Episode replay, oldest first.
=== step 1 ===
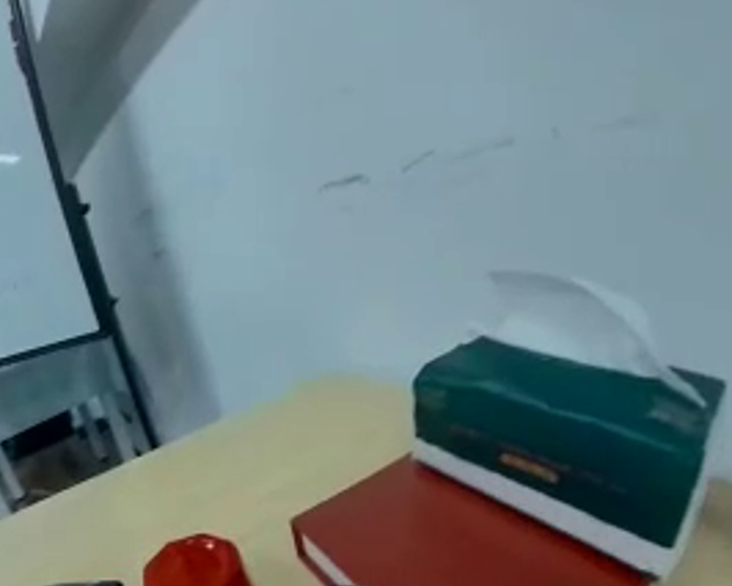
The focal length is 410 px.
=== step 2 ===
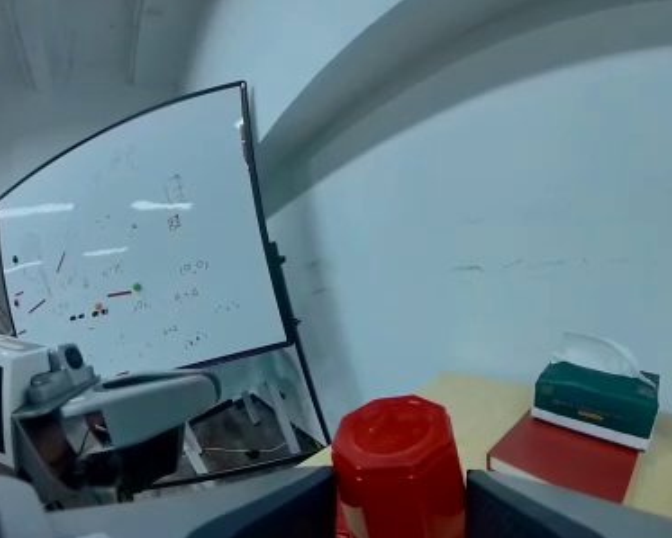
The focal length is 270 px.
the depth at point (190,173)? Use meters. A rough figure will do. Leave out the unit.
0.86
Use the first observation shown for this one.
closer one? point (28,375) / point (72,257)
point (72,257)
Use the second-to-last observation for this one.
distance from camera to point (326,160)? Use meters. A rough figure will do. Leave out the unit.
0.50
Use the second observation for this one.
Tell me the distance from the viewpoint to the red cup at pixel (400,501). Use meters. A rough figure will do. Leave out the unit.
0.06
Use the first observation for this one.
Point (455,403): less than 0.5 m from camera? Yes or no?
yes
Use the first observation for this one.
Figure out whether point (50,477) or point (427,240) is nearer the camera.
point (427,240)
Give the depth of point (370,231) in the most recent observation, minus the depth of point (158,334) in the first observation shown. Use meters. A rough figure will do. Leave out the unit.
-0.27
